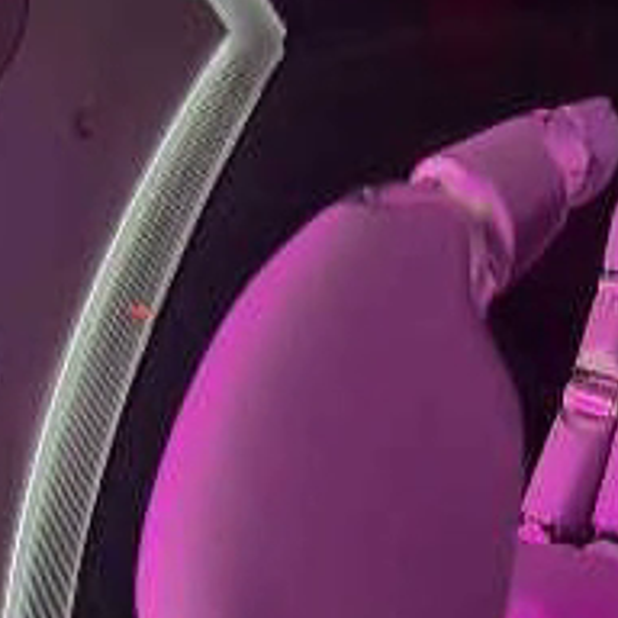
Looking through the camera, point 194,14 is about 1.6 metres away.
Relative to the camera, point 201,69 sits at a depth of 1.6 metres.
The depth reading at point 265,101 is 1.7 metres.
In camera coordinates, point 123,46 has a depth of 1.5 metres.
